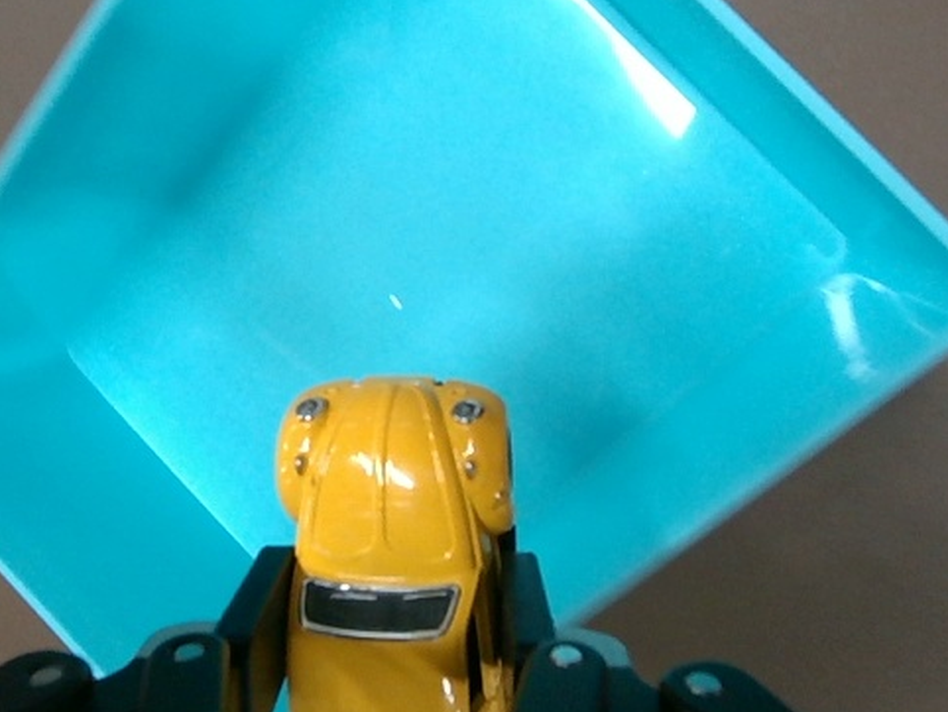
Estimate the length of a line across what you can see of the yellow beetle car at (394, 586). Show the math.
Physical span ≈ 4.0 cm
Edge pixels: (292, 586), (498, 586)
Span in pixels = 498 − 292 = 206 px
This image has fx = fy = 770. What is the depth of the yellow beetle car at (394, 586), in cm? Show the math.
Depth = focal length × physical span / span in pixels = 770 × 4.0 / 206 = 15.0 cm
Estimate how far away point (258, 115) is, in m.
0.336
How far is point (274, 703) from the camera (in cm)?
13.9
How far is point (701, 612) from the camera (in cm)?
33.0
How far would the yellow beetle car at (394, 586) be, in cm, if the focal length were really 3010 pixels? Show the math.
Depth = focal length × physical span / span in pixels = 3010 × 4.0 / 206 = 58.4 cm
